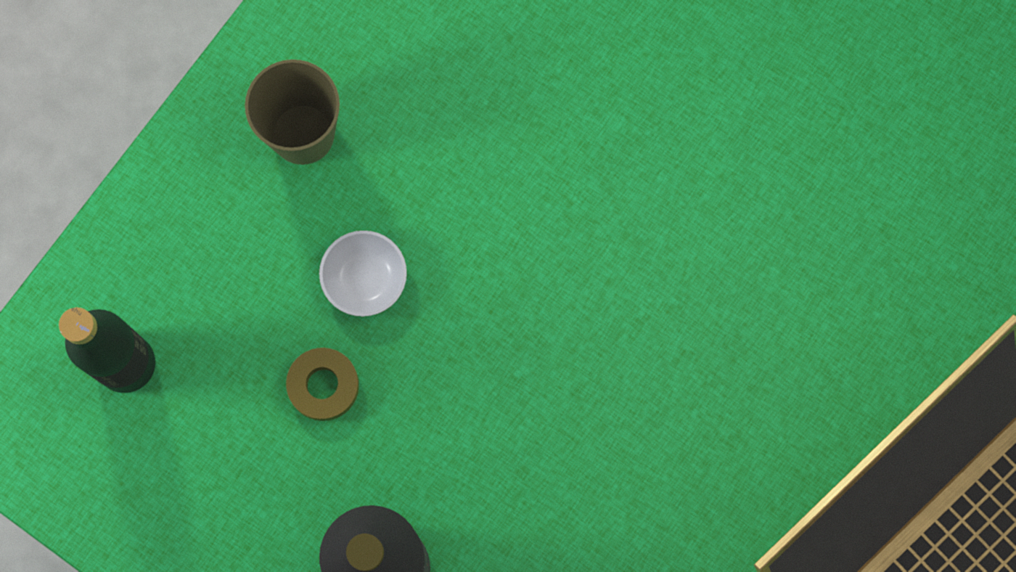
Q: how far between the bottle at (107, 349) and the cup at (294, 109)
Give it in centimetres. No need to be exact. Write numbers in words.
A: Thirty-five centimetres.
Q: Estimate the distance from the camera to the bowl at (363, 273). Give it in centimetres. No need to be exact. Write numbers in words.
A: One hundred ninety-three centimetres.
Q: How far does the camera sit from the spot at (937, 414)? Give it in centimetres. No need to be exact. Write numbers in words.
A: One hundred seventy-four centimetres.
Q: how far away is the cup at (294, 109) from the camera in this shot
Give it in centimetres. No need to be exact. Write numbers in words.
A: One hundred ninety-six centimetres.
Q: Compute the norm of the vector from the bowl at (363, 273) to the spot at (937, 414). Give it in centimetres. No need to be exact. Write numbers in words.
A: Fifty-eight centimetres.
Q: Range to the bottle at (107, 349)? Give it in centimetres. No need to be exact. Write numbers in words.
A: One hundred seventy-five centimetres.
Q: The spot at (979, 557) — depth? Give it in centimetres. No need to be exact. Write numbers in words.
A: One hundred eighty-seven centimetres.
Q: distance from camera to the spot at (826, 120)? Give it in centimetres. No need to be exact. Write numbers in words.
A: One hundred ninety-seven centimetres.
